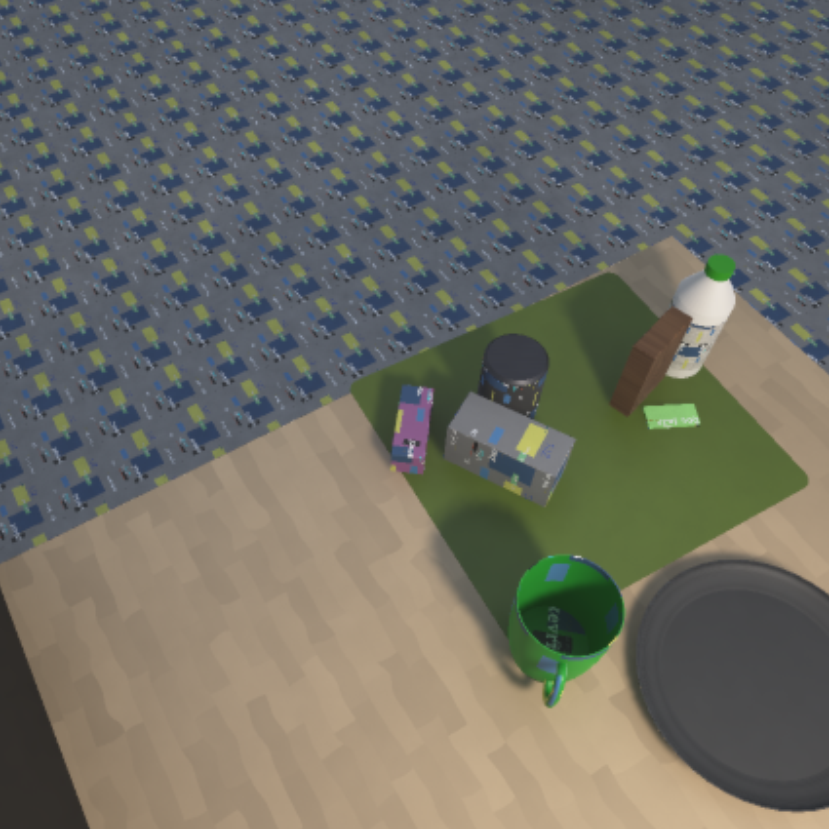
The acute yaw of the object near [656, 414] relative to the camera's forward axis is 82 degrees.
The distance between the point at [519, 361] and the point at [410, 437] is 15.2 cm.
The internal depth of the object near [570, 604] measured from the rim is 11.2 cm.
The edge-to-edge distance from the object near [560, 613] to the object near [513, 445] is 11.4 cm.
